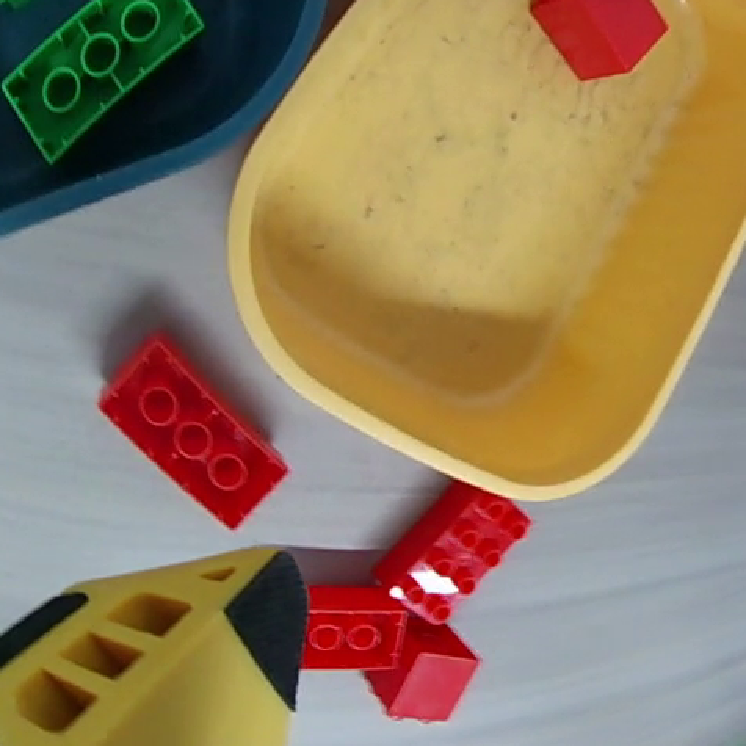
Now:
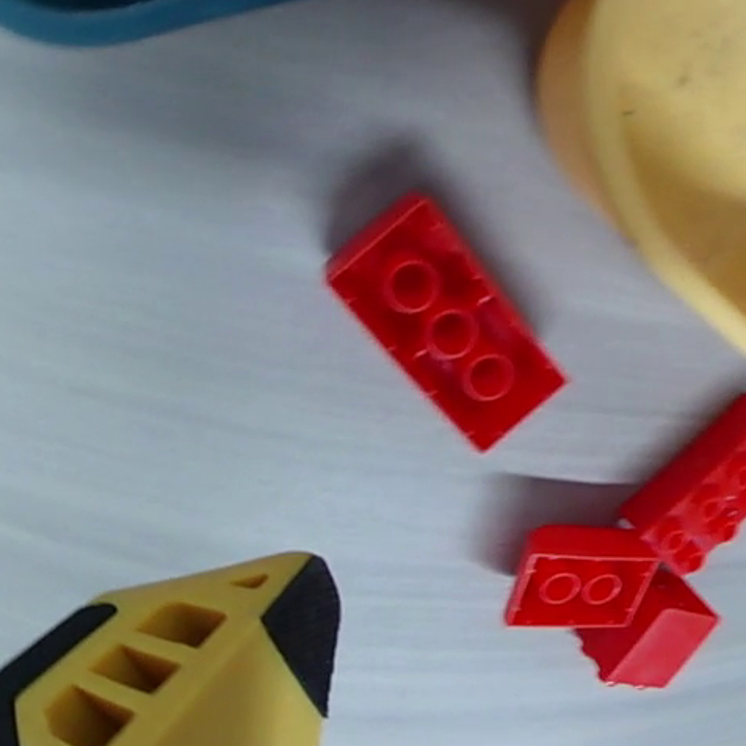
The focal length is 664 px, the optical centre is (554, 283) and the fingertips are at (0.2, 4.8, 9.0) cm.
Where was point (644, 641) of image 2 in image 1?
[411, 680]
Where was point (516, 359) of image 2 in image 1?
[245, 457]
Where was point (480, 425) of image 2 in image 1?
[226, 508]
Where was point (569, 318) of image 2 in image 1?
[295, 420]
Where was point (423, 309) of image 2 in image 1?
[169, 423]
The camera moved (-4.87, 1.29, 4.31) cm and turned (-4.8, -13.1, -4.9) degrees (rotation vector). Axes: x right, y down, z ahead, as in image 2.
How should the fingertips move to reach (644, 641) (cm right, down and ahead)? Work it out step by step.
Match in image 1: (411, 680)
Lens distortion: too large to triangulate
Depth by eye ≈ 20.5 cm
Right of the camera ≈ 3.2 cm
Down from the camera ≈ 12.6 cm
Offset = (right, down, depth) − fingertips = (3.2, 12.6, 20.5) − (0.2, 4.8, 9.0) = (3.0, 7.8, 11.5) cm
Between the fingers? no
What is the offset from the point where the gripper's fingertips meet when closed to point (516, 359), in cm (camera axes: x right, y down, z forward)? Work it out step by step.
Match in image 1: (245, 457)
Lens distortion: too large to triangulate
Depth by eye ≈ 17.3 cm
Right of the camera = (x − centre x) × depth ÷ focal length = (516 − 554) × 17.3 ÷ 664 = -1.0 cm
Down from the camera = (y − centre y) × depth ÷ focal length = (359 − 283) × 17.3 ÷ 664 = 2.0 cm
Offset = (right, down, depth) − fingertips = (-1.0, 2.0, 17.3) − (0.2, 4.8, 9.0) = (-1.2, -2.8, 8.3) cm
Between the fingers? no
